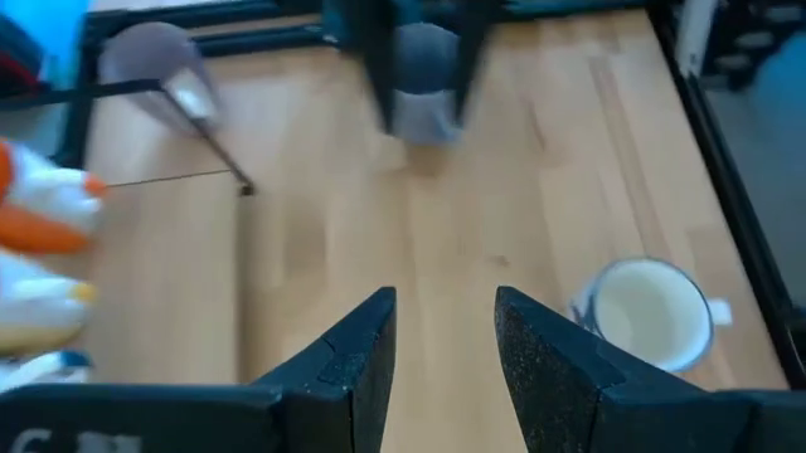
- the mug seen at (x=642, y=307) offset from fingertips: Right by 170 millimeters; down by 106 millimeters; forward by 175 millimeters.
